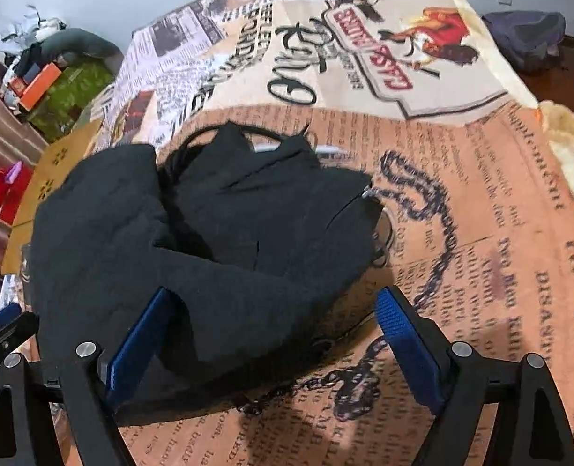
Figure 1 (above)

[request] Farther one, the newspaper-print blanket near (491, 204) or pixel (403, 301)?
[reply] the newspaper-print blanket near (491, 204)
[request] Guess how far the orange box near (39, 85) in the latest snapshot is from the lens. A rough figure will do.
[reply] 89 cm
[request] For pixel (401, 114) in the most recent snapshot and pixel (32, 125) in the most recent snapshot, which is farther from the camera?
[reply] pixel (32, 125) in the most recent snapshot
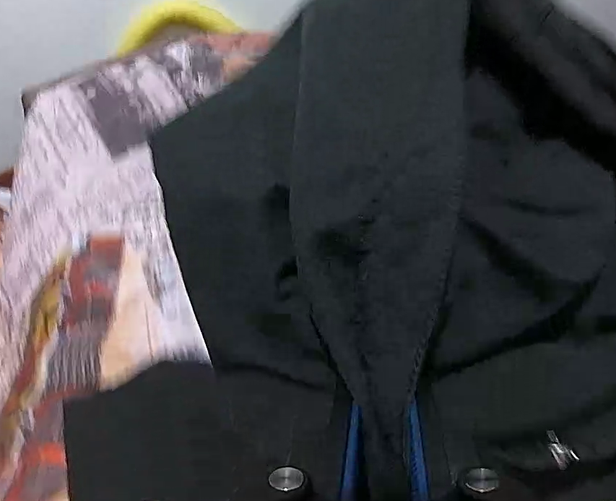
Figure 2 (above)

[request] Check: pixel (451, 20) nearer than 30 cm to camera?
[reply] yes
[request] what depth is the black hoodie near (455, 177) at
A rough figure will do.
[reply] 12 cm
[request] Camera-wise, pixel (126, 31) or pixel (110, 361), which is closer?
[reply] pixel (110, 361)
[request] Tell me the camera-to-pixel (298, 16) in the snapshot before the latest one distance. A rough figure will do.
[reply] 39 cm
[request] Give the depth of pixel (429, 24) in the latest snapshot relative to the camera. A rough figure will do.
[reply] 13 cm
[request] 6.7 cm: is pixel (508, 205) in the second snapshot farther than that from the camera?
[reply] yes
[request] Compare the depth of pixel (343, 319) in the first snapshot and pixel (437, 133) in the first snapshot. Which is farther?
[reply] pixel (437, 133) in the first snapshot
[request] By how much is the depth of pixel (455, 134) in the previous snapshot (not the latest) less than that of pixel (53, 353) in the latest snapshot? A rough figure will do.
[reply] 10 cm
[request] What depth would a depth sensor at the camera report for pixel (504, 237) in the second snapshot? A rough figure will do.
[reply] 14 cm
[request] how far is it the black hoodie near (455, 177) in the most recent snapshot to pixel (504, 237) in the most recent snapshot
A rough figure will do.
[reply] 4 cm
